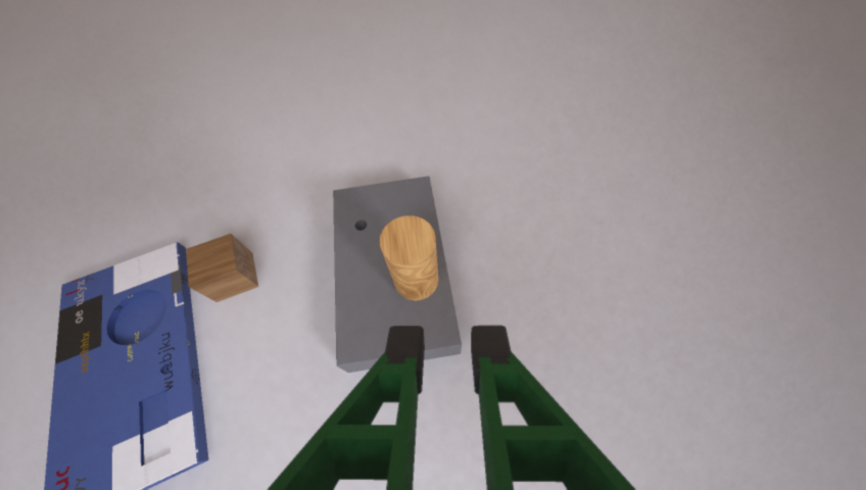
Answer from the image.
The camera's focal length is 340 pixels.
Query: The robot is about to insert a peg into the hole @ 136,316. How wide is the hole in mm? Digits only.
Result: 47
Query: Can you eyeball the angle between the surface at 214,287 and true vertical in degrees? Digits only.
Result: 0
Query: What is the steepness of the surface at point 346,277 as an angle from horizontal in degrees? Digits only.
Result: 0
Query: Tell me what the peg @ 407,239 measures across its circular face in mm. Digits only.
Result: 34
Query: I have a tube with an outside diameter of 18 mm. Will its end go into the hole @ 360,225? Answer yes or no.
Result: no
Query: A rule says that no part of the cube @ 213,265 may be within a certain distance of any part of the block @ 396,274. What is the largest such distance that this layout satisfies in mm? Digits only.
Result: 76
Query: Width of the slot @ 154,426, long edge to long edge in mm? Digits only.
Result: 19
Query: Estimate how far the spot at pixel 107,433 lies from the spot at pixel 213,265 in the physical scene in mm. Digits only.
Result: 131
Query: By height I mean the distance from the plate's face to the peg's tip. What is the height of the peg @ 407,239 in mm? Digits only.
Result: 63
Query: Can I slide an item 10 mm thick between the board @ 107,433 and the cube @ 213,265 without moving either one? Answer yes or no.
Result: yes
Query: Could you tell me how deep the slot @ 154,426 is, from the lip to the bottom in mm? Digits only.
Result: 3
